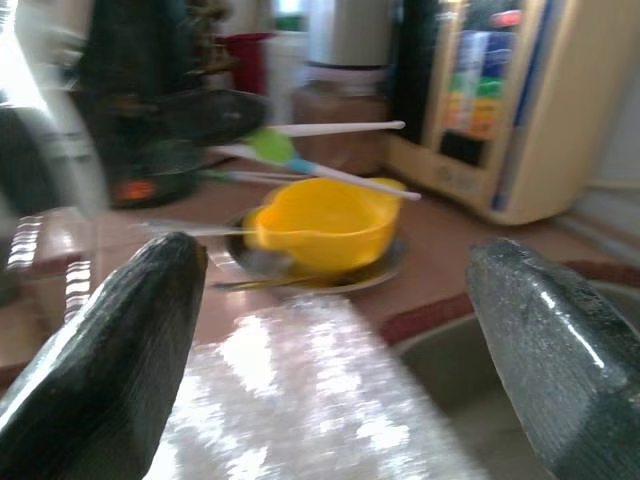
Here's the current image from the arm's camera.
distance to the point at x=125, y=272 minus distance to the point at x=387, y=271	-24.2 cm.
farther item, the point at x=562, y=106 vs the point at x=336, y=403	The point at x=562, y=106.
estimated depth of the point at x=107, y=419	5.6 cm.
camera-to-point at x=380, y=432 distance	18.2 cm.
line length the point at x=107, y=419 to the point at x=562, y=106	42.4 cm.
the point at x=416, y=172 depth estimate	50.8 cm.
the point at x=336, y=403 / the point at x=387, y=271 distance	13.7 cm.
